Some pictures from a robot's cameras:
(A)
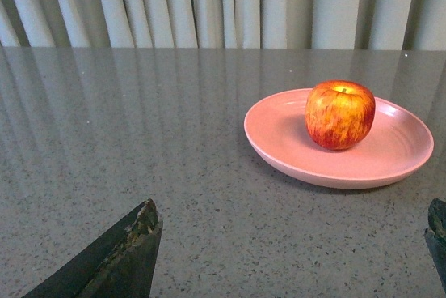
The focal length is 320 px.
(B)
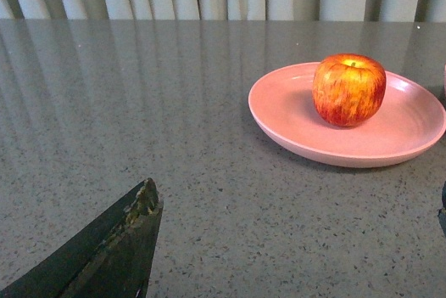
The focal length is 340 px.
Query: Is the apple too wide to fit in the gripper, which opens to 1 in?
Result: yes
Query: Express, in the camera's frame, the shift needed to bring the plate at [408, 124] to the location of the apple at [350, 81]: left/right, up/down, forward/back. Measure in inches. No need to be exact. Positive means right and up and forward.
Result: -3, 2, -2
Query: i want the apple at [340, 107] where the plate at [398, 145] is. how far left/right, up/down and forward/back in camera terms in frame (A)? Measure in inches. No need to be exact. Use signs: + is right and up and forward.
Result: 3, -1, 2
